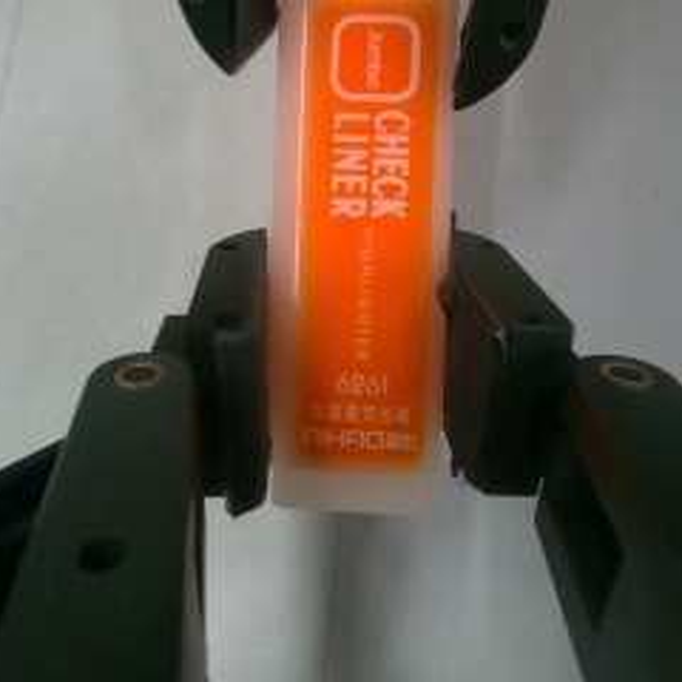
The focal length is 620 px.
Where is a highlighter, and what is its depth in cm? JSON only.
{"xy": [365, 285], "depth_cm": 7.9}
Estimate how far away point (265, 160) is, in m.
0.137
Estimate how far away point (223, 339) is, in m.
0.065
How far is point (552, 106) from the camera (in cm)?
13.0
